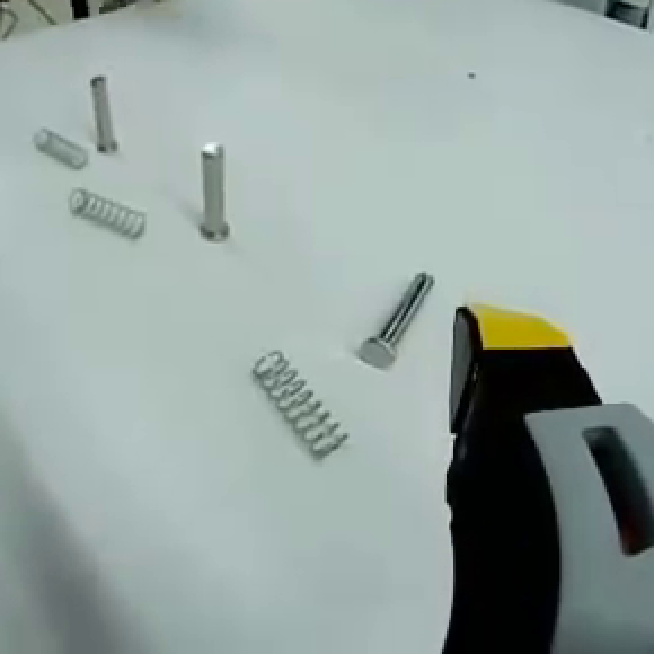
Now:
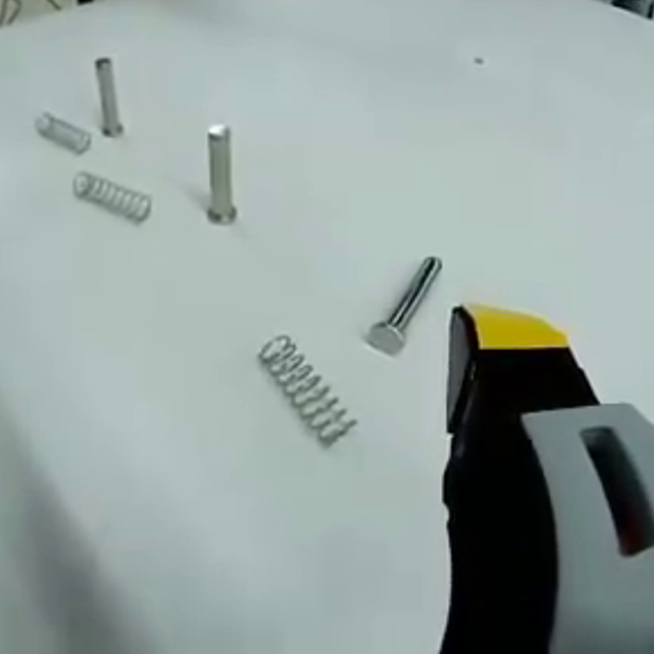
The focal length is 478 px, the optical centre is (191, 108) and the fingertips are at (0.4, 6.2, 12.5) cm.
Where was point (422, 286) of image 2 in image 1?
[414, 301]
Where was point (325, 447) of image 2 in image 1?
[318, 461]
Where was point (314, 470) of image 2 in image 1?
[307, 484]
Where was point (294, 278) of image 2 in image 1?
[286, 294]
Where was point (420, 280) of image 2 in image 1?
[412, 296]
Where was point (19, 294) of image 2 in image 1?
[16, 308]
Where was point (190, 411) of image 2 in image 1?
[185, 426]
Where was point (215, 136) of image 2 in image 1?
[209, 154]
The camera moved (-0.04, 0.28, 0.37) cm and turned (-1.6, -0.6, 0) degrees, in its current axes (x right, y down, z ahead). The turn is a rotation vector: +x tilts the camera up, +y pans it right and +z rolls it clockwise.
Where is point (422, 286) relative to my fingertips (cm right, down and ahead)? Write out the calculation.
Match in image 1: (414, 301)
Lens distortion: too large to triangulate
Depth: about 20.1 cm
Right of the camera: about 11.2 cm
Down from the camera: about 8.6 cm
From the fingertips = (right, down, depth) - fingertips = (11.2, 8.6, 20.1) - (0.4, 6.2, 12.5) = (10.8, 2.4, 7.6) cm
Would the fingertips close on that exact spot? no
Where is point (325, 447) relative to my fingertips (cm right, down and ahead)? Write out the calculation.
Match in image 1: (318, 461)
Lens distortion: too large to triangulate
Depth: about 14.2 cm
Right of the camera: about 5.1 cm
Down from the camera: about 12.8 cm
From the fingertips = (right, down, depth) - fingertips = (5.1, 12.8, 14.2) - (0.4, 6.2, 12.5) = (4.7, 6.6, 1.7) cm
Would the fingertips close on that exact spot? no
